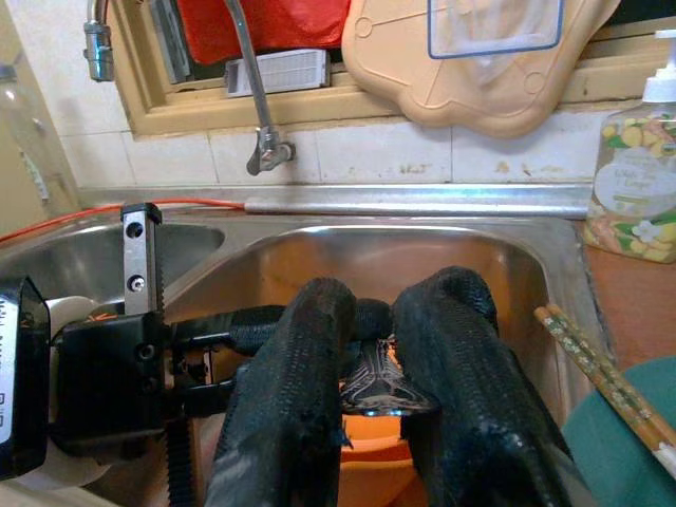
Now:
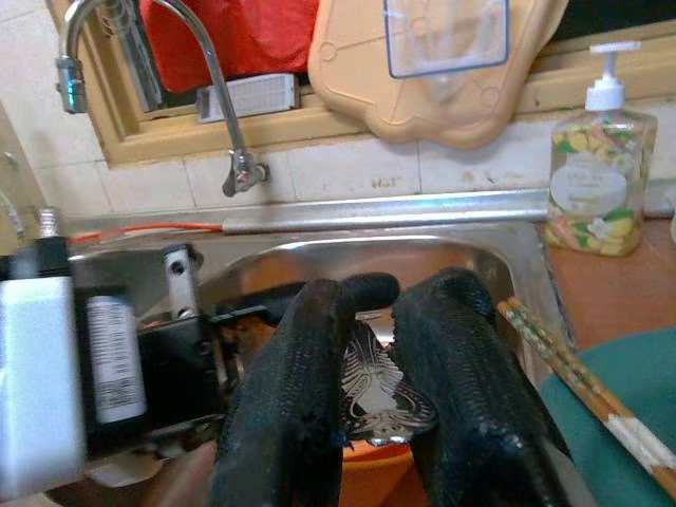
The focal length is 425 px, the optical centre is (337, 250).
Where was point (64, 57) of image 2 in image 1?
[93, 22]
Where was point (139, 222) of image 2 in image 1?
[162, 195]
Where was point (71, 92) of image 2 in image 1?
[98, 59]
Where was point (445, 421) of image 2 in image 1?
on the gripper
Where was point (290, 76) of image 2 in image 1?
[323, 52]
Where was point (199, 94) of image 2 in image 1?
[227, 67]
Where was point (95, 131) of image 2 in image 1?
[122, 101]
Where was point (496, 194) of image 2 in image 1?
[532, 188]
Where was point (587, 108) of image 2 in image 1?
[645, 99]
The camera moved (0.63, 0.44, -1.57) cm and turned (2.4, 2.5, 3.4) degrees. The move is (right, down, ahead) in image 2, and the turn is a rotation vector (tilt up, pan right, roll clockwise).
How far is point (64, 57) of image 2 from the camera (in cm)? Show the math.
Same point in image 1: (93, 22)
Lens distortion: small
Corrected for the turn = (93, 22) rotated by (-2.4, -2.5, -3.4) degrees = (60, 54)
Parallax in x = 60 - 64 = -4 px, too small to triangulate
Depth ≈ 45.2 cm
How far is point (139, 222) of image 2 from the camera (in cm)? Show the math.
Same point in image 1: (162, 195)
Lens distortion: small
Corrected for the turn = (162, 195) rotated by (-2.4, -2.5, -3.4) degrees = (138, 223)
Parallax in x = 138 - 139 = -1 px, too small to triangulate
Depth ≈ 73.8 cm
